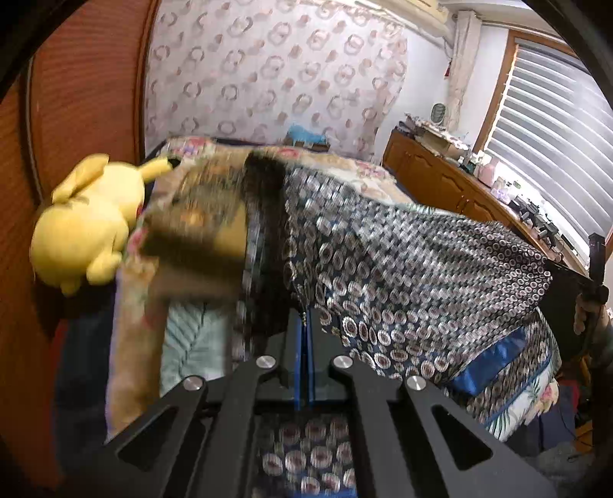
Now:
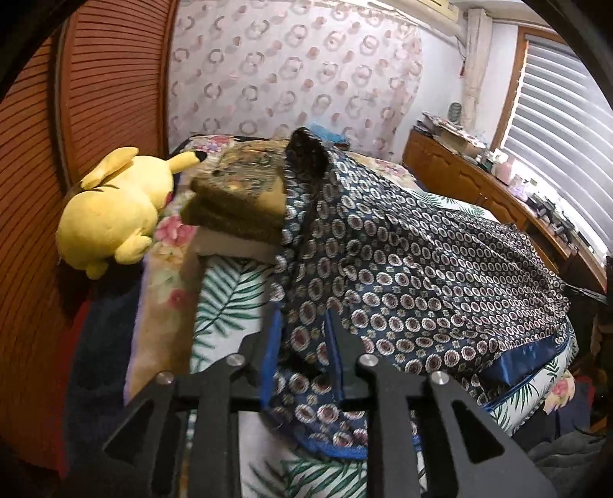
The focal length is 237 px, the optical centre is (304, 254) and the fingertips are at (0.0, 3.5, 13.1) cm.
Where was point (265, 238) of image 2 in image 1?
[226, 274]
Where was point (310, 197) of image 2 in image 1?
[273, 226]
